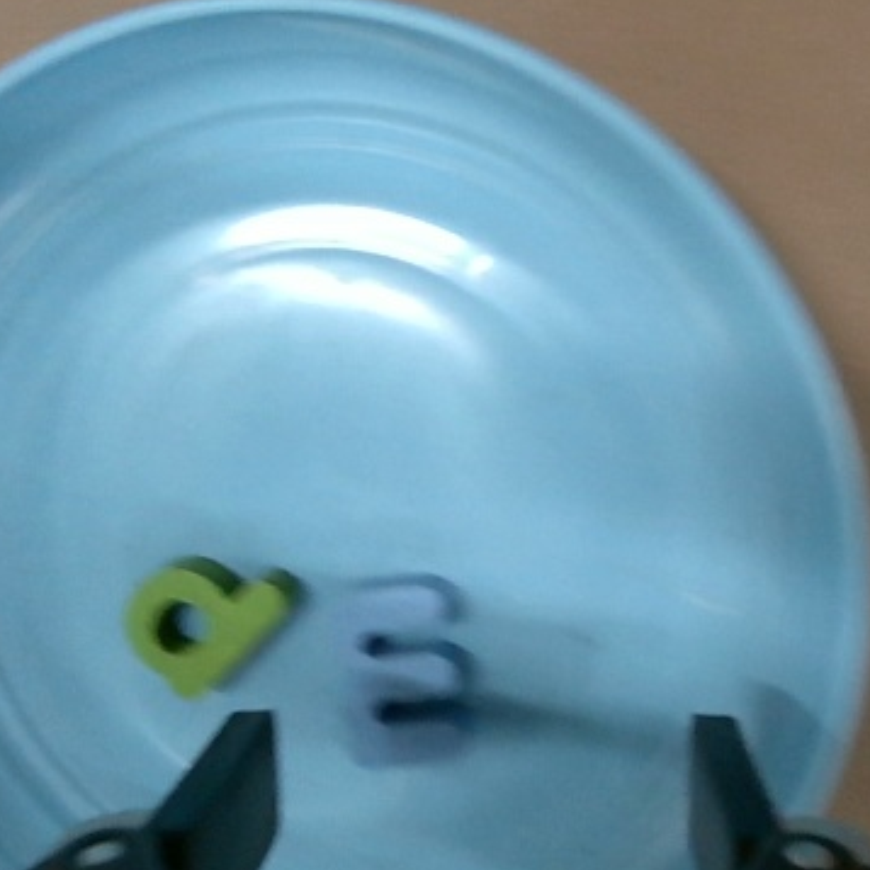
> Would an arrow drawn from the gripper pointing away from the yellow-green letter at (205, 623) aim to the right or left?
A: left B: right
B: right
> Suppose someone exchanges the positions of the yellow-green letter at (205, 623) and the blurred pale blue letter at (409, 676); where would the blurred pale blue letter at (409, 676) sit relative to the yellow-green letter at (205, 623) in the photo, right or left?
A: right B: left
B: left
